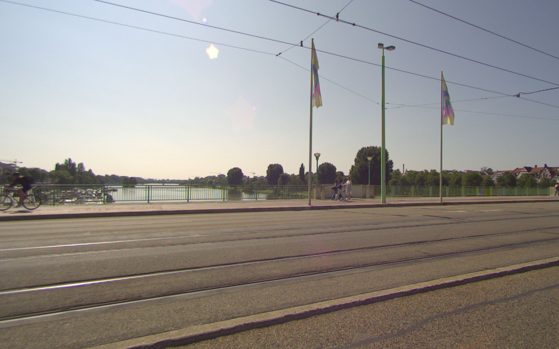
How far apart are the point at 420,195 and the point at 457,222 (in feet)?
59.6

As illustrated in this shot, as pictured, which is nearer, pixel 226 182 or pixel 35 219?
pixel 35 219

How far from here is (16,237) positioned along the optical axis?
7334 millimetres

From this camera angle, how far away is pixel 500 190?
117ft

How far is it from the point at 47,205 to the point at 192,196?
25.2 feet

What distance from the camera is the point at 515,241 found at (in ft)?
22.8

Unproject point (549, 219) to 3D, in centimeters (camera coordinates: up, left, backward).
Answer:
(-156, -970, -1082)

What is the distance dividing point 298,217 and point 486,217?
715cm

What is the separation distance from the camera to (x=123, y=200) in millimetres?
18808

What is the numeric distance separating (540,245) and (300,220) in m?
6.13

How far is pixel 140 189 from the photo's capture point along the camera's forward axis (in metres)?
19.4

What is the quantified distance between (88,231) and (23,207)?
9373 mm

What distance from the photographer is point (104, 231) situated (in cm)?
815

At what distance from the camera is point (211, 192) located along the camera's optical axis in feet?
69.7

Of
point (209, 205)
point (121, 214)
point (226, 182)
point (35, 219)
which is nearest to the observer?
point (35, 219)

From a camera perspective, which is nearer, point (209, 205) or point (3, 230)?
point (3, 230)

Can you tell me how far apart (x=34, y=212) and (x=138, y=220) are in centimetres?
518

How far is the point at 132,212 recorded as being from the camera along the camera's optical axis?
47.4 ft

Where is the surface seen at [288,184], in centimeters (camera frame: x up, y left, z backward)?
(-75, -70, -2359)

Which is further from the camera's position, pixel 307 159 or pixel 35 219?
pixel 307 159

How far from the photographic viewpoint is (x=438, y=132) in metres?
24.2

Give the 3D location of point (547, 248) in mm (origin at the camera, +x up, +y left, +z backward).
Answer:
(-1471, -5543, -6245)

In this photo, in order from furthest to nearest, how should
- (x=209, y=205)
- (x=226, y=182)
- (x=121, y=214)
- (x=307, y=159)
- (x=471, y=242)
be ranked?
(x=226, y=182), (x=307, y=159), (x=209, y=205), (x=121, y=214), (x=471, y=242)
